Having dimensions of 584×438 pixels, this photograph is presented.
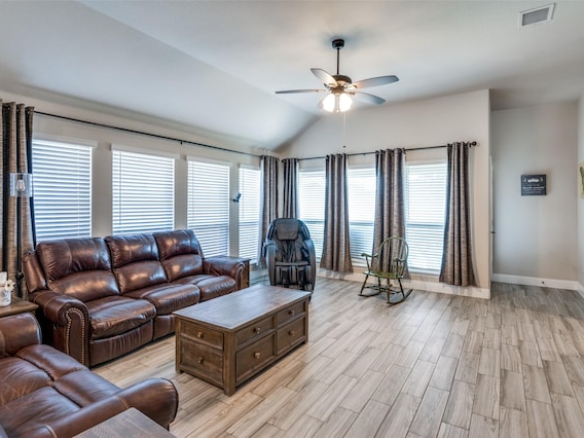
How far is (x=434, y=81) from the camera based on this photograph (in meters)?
4.40

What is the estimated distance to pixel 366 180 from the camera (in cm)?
578

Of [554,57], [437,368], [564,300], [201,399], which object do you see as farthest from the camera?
[564,300]

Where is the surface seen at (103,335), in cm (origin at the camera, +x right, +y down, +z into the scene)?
(-158, 98, 273)

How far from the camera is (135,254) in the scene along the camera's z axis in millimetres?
3771

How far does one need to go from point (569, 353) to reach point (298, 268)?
314 cm

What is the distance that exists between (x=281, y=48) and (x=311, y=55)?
1.14 feet

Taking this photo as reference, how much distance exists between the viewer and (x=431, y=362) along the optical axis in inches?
114

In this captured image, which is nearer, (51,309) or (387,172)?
(51,309)

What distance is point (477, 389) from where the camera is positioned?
2.47 m

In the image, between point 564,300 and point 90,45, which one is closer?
point 90,45

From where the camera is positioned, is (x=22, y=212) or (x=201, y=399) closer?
(x=201, y=399)

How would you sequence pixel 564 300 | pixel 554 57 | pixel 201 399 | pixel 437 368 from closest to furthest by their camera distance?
pixel 201 399 → pixel 437 368 → pixel 554 57 → pixel 564 300

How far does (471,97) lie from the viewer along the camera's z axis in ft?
15.8

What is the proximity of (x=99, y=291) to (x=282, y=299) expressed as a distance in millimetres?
1839

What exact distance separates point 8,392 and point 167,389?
0.93 metres

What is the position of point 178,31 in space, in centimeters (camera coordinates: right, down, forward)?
(-109, -180, 311)

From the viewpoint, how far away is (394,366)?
2.82 meters

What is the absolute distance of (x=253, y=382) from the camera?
254 centimetres

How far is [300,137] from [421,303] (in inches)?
148

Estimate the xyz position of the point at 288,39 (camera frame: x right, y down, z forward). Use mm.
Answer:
(-38, -1794, 3255)

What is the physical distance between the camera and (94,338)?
2.69m

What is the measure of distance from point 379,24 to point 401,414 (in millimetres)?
3179
